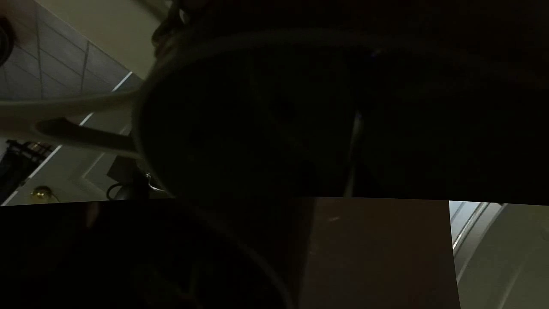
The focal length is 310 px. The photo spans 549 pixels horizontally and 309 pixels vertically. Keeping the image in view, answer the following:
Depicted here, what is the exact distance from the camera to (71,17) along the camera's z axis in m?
0.275

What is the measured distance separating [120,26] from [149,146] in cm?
19.5

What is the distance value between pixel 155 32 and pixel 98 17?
0.175ft

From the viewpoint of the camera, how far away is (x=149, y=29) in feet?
0.857

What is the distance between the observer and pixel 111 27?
0.887ft

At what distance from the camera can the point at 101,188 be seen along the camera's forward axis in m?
1.298

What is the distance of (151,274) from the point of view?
0.084 meters

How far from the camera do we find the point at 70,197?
127.9 centimetres

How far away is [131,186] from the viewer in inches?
44.56

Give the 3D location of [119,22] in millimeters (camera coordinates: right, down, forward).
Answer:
(-132, -112, 264)

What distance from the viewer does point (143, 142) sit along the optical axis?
120mm

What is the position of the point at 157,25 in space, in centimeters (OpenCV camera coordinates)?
(-9.8, -10.7, 25.8)

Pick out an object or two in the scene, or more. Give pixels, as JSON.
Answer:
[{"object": "thin pale strip", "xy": [357, 125]}]
